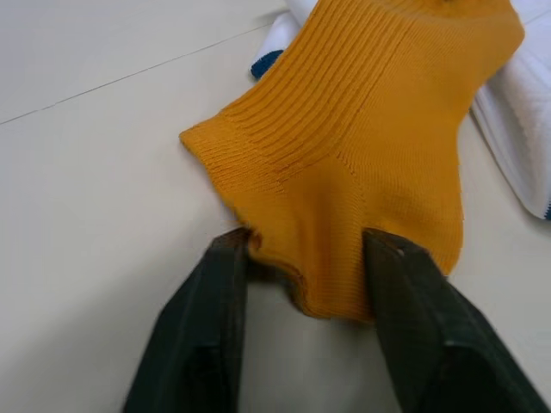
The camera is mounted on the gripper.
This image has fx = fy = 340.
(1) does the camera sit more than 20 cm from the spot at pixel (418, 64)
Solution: no
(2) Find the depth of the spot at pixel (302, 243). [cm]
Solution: 9.4 cm
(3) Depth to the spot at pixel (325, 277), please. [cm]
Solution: 9.1 cm
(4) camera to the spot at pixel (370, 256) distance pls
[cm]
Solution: 8.7 cm
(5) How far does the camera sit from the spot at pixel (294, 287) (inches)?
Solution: 3.6 in
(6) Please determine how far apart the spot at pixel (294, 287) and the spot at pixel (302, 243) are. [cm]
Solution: 1.2 cm
